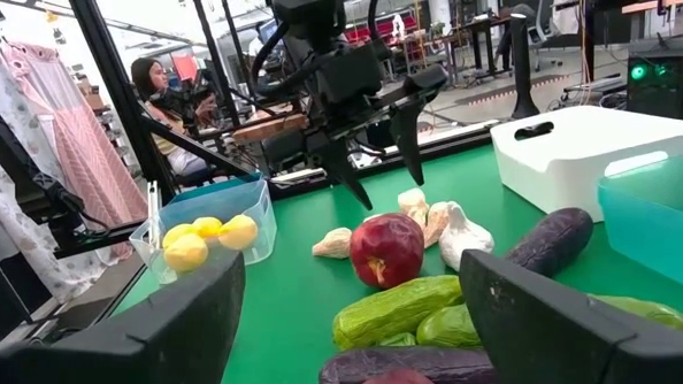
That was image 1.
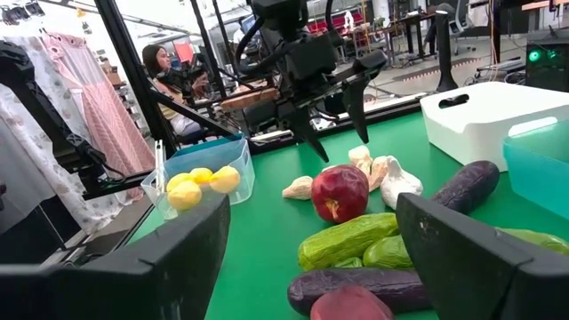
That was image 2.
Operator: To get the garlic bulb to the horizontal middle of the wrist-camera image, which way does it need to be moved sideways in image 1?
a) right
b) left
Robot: b
